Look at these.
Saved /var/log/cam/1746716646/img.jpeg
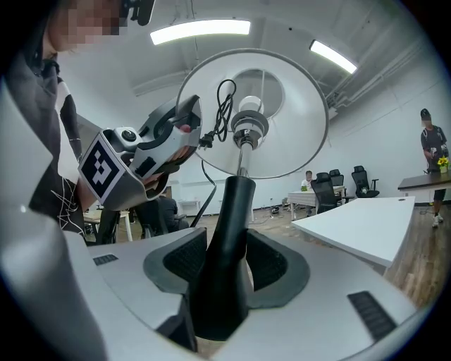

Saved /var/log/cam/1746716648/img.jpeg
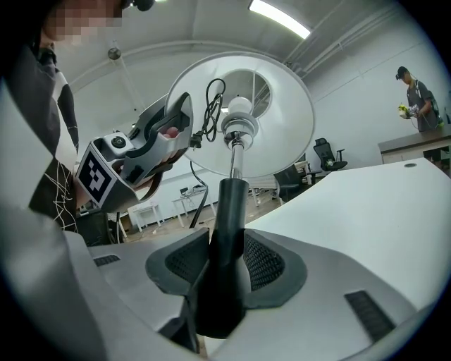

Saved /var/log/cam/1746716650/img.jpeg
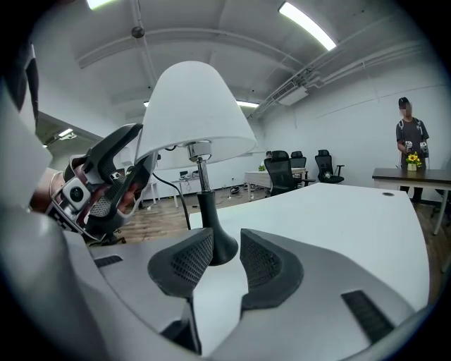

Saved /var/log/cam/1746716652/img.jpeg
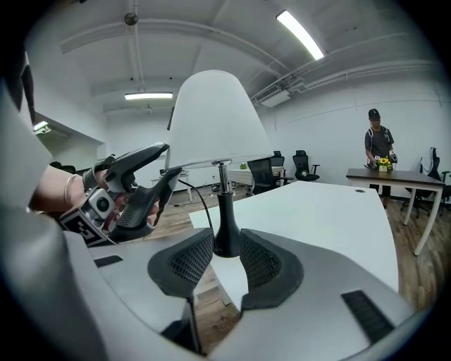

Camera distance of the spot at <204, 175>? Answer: 4.37 meters.
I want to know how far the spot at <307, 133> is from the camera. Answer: 2.51 meters.
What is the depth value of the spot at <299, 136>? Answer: 2.73 meters.
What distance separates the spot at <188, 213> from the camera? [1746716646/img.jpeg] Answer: 4.25 meters.
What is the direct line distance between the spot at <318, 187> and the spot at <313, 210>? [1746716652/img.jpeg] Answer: 0.37 meters.
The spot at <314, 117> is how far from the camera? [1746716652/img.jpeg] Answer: 2.20 meters.
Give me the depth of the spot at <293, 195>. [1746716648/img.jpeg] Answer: 1.18 meters.
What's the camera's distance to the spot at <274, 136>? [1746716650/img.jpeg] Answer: 4.10 meters.
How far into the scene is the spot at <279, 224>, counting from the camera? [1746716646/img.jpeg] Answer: 2.51 meters.
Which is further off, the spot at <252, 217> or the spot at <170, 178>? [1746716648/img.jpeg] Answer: The spot at <170, 178>.
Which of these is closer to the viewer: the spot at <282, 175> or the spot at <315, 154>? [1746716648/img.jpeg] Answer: The spot at <282, 175>.
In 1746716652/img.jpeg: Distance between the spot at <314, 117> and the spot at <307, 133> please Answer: 0.50 meters.
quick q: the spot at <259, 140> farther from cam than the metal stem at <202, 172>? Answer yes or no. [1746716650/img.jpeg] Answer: Yes.
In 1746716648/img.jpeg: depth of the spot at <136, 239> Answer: 2.24 meters.
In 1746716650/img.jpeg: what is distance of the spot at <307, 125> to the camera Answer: 2.61 meters.
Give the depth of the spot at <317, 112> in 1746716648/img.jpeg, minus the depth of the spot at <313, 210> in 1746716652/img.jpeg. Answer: 1.68 meters.
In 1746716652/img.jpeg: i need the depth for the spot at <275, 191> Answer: 0.65 meters.
